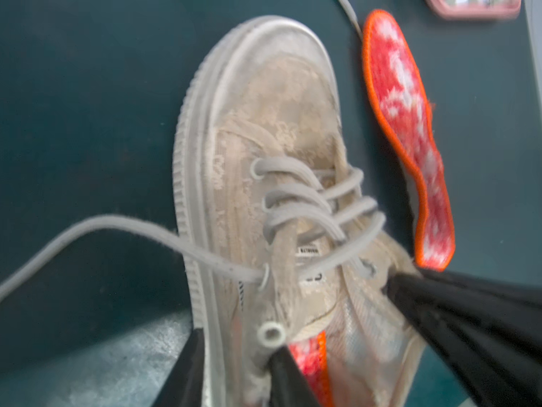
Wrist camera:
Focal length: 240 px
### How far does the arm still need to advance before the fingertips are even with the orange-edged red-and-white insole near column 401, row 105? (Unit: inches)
Approx. 6.7 inches.

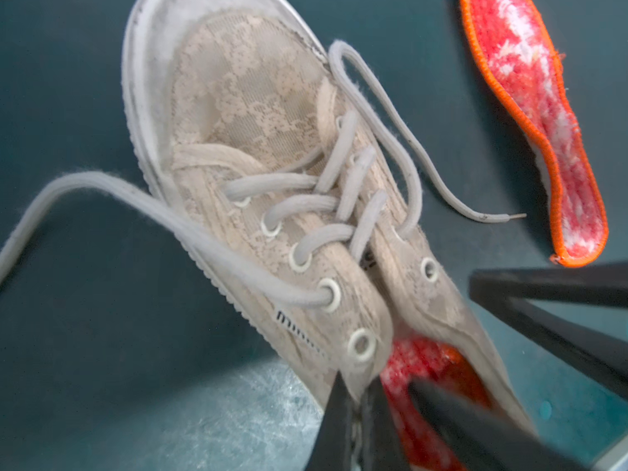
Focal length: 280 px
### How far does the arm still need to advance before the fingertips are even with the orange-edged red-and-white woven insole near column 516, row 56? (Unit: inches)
Approx. 6.7 inches.

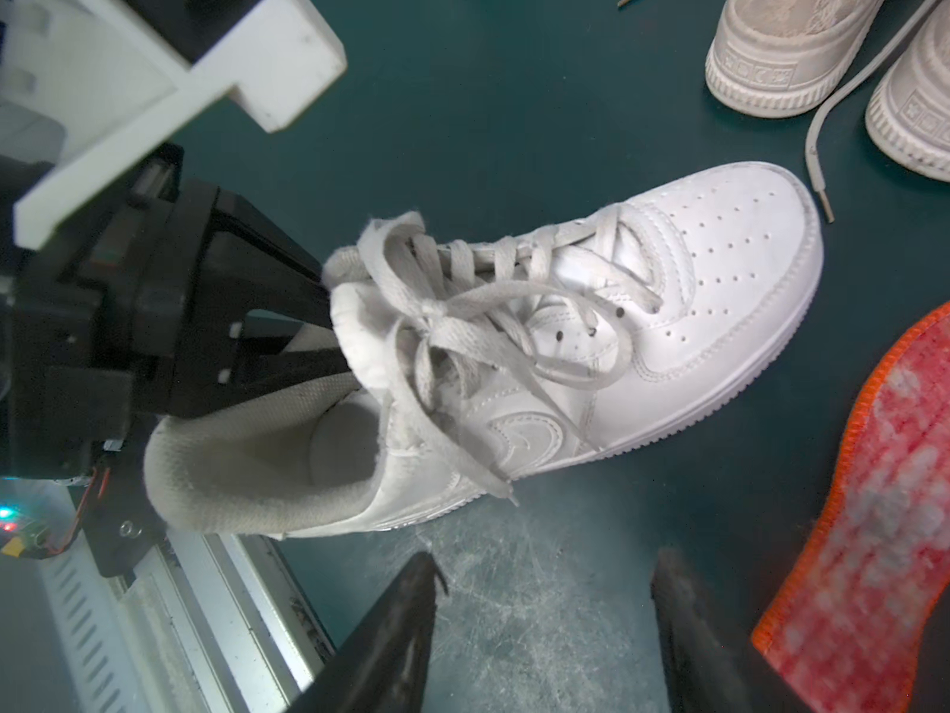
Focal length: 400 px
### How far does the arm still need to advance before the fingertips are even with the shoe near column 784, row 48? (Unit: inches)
Approx. 8.0 inches.

